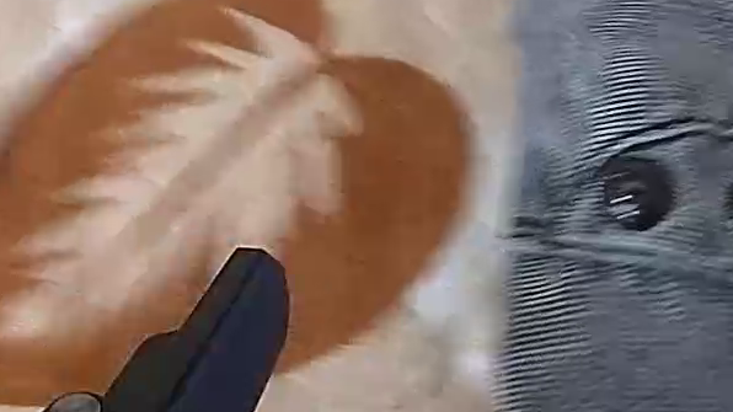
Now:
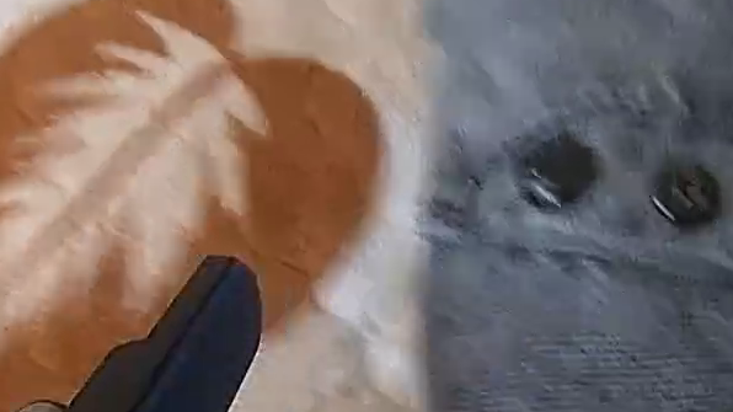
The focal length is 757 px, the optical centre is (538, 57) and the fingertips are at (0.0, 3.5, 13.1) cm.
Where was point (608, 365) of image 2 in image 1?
[678, 378]
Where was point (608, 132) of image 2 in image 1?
[685, 144]
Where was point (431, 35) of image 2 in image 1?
[520, 41]
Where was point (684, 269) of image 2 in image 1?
out of view
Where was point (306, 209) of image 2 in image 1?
[400, 211]
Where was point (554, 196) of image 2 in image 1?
[631, 206]
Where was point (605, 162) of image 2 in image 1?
[682, 175]
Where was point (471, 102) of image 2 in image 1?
[551, 111]
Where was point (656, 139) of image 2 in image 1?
[732, 153]
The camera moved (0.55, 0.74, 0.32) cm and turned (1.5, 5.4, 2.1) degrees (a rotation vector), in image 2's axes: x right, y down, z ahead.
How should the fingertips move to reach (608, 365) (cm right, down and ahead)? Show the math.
In image 1: (678, 378)
Lens distortion: too large to triangulate
Estimated depth ≈ 12.2 cm
Right of the camera ≈ 1.2 cm
Down from the camera ≈ 5.3 cm
Offset = (right, down, depth) − fingertips = (1.2, 5.3, 12.2) − (0.0, 3.5, 13.1) = (1.2, 1.8, -0.9) cm
Would the fingertips close on that exact spot? maybe
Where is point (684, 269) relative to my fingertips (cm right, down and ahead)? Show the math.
In image 1: out of view, so can't triangulate
Estimated depth ≈ 13.2 cm
Right of the camera ≈ 2.7 cm
Down from the camera ≈ 3.9 cm
Offset = (right, down, depth) − fingertips = (2.7, 3.9, 13.2) − (0.0, 3.5, 13.1) = (2.7, 0.4, 0.1) cm
Would the fingertips close on that exact spot? maybe
